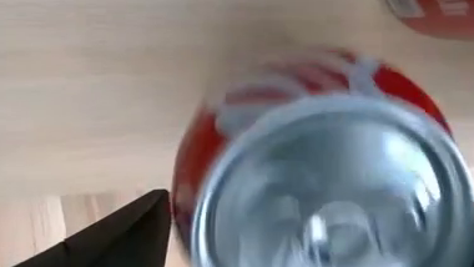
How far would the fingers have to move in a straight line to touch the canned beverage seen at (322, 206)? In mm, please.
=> 29 millimeters
